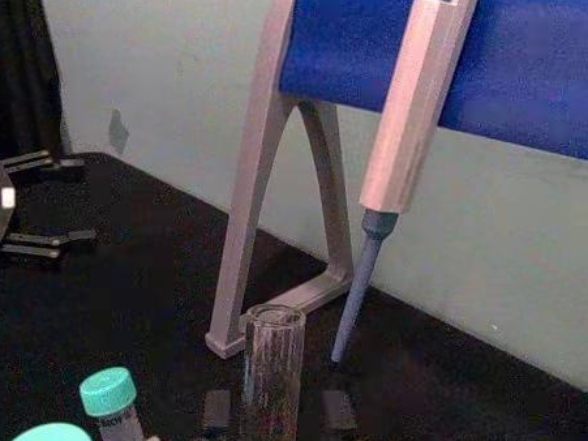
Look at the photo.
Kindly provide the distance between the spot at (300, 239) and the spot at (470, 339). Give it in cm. 20.8 cm
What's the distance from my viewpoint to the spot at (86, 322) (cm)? 43.6 cm
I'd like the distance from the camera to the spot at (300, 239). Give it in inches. 22.3 in
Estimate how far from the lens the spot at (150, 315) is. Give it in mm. 450 mm
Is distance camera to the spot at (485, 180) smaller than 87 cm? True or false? true
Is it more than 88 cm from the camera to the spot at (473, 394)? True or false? false
